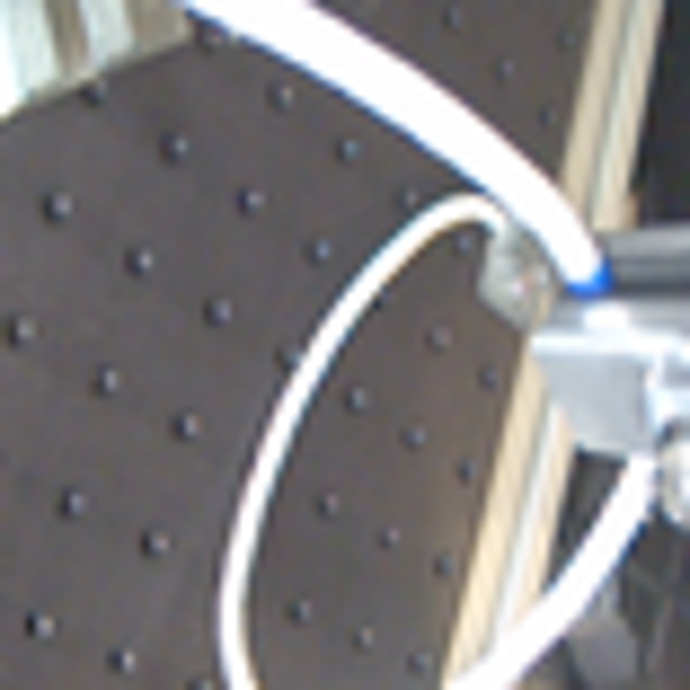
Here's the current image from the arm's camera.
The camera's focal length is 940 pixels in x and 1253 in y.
Give the depth of the surface at (30, 667) relative to the camera. Give it in mm.

225

Give the depth of the surface at (137, 4) relative to the camera. Give it in mm.

233

Give the depth of the surface at (84, 340) relative to the camera. Give it in mm.

231

